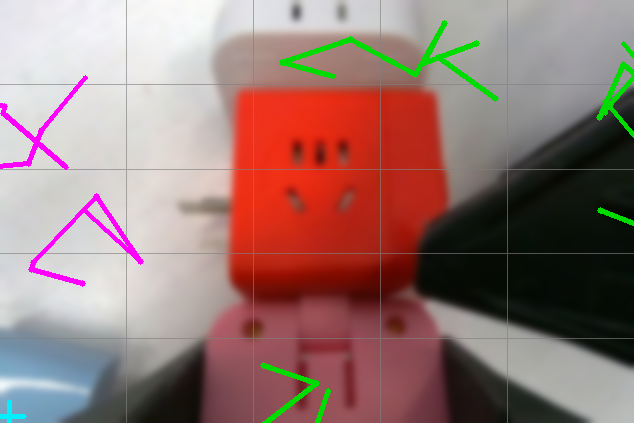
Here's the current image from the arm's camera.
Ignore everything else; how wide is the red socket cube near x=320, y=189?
5.7 cm
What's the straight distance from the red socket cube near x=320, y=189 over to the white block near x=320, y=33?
3.9 cm
